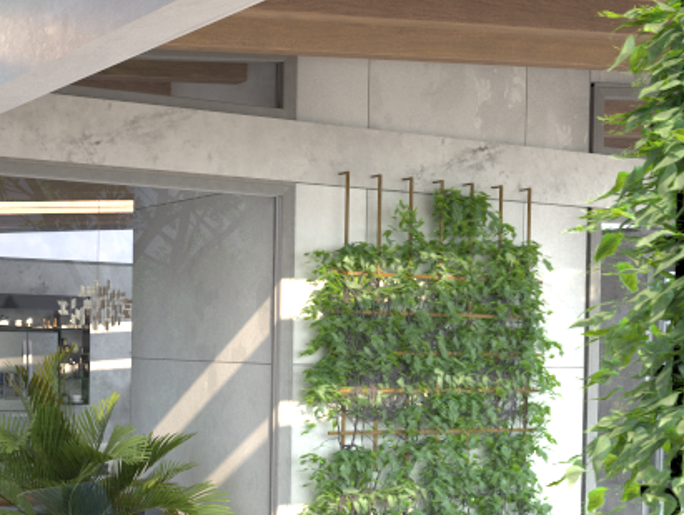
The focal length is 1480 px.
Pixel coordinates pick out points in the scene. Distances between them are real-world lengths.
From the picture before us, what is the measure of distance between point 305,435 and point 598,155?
2547 mm

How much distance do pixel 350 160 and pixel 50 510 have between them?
244 cm

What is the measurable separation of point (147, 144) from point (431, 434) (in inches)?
89.7

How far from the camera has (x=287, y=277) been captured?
7.88 m

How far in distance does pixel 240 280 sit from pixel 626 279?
540 centimetres

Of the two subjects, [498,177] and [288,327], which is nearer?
[288,327]

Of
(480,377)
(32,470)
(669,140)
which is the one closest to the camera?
(669,140)

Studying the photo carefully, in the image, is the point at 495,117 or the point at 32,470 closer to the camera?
the point at 32,470

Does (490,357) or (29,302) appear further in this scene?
(490,357)

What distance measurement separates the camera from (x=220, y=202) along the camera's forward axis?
25.5 ft

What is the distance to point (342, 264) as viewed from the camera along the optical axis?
795 centimetres

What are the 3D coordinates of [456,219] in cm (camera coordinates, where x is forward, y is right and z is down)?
(814, 63, -21)

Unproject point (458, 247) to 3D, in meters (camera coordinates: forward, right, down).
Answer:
(8.21, 0.65, -0.05)

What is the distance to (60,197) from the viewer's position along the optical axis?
24.1ft

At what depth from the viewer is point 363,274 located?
7964 millimetres

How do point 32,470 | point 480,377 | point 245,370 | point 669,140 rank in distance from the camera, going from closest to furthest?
1. point 669,140
2. point 32,470
3. point 245,370
4. point 480,377

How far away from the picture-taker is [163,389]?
7.56 m

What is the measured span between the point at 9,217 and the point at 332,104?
1.87 meters

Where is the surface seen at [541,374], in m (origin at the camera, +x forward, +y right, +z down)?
(8.47, 1.16, 0.67)

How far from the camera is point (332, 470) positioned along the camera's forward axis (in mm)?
7797

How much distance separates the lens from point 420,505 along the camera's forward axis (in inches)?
325

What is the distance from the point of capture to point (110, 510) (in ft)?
24.3

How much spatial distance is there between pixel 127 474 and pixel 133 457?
9 cm
